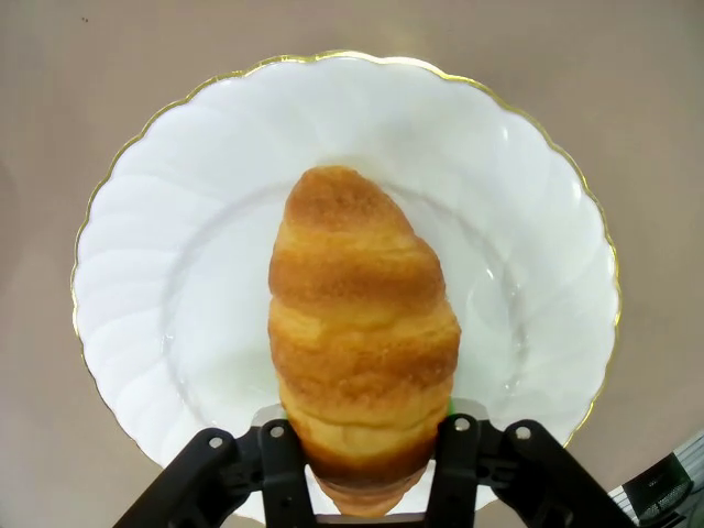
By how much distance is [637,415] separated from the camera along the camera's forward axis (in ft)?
0.557

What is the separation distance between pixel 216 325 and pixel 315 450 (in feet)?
0.218

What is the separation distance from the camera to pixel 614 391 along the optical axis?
0.532ft

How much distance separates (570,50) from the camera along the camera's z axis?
107 millimetres

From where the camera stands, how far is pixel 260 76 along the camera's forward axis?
0.338ft

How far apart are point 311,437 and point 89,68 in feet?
0.495

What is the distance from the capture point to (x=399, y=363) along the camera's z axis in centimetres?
9.4

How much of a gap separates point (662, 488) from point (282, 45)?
1.694 ft

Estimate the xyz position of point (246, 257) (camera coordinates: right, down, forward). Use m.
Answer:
(-0.036, -0.005, 0.132)

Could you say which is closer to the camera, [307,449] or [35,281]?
[307,449]

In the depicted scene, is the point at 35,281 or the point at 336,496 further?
the point at 35,281

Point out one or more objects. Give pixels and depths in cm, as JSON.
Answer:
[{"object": "croissant", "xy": [363, 331], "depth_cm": 9.4}, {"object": "plate", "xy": [144, 220], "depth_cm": 12.3}]

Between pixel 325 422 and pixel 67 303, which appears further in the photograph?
pixel 67 303

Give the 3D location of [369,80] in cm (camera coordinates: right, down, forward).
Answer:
(0.5, -5.4, 10.4)

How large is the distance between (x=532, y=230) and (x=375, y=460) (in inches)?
3.39

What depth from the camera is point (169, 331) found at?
14.3 cm

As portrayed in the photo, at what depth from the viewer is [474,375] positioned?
0.494 feet

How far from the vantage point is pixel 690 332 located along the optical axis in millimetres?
149
